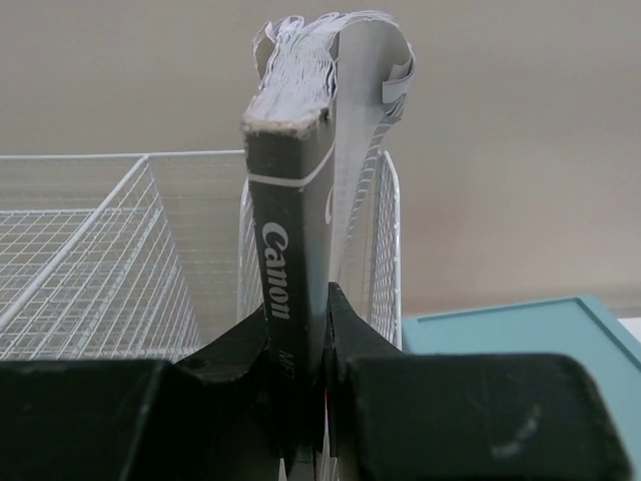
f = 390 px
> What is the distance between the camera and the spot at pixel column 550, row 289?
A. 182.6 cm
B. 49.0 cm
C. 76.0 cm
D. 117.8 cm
B
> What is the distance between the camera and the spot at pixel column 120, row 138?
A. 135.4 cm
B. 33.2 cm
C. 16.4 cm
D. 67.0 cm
B
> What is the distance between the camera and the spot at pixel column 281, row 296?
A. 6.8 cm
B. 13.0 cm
A
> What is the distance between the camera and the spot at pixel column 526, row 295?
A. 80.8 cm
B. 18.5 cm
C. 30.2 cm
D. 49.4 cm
D
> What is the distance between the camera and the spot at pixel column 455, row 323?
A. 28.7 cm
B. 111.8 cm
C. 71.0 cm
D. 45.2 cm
A
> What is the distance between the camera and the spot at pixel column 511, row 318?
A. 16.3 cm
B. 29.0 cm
B
